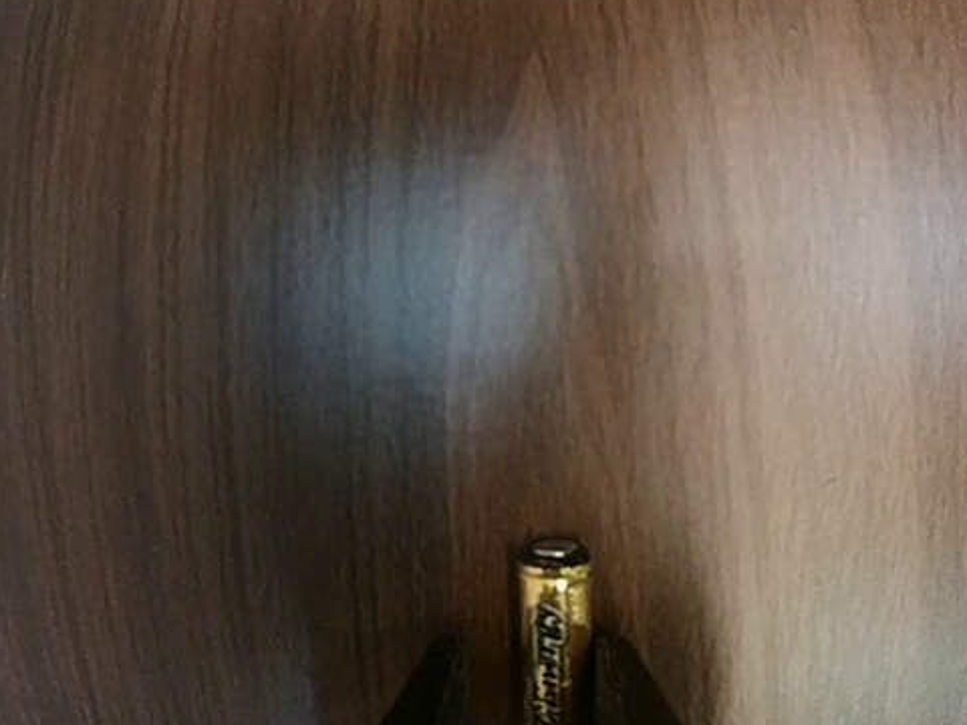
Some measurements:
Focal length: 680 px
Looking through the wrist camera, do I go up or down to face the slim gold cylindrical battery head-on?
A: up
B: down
A
